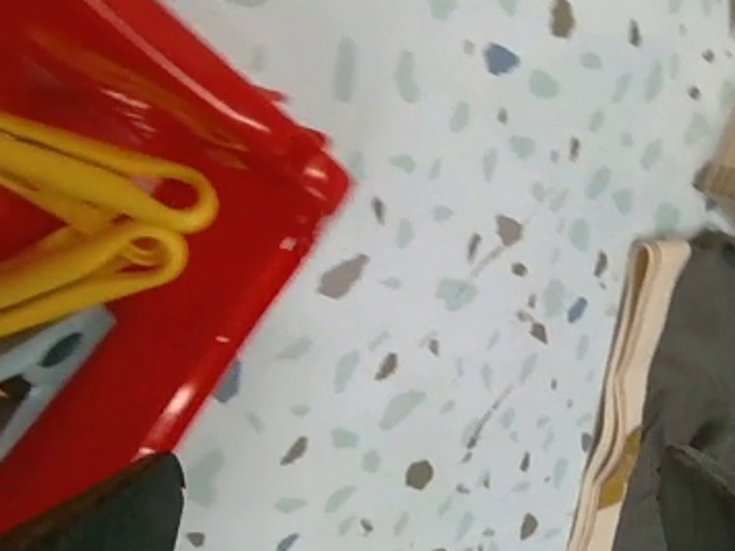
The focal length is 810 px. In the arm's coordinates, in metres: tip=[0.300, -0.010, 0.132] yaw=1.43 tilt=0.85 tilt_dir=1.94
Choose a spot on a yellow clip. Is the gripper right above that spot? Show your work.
Yellow clip: pixel (69, 274)
Going straight down, the gripper lands at: (184, 309)
Gap right in the image ~ -0.021 m
Gap up in the image ~ 0.012 m
Image right, in the arm's axes = (cos(yaw), sin(yaw)) = (cos(1.43), sin(1.43)) = (0.140, 0.990)
Image up, in the arm's axes = (-sin(yaw), cos(yaw)) = (-0.990, 0.140)
Move = gap right * image right + gap up * image up = -0.021 * (0.140, 0.990) + 0.012 * (-0.990, 0.140) = (-0.015, -0.019) m
New position = tip + move = (0.300, -0.010) + (-0.015, -0.019) = (0.285, -0.029) m
Length of the move = sqrt((-0.015)**2 + (-0.019)**2) = 0.024 m
Lined up (within 0.02 m)? 0.024 >= 0.02, so no
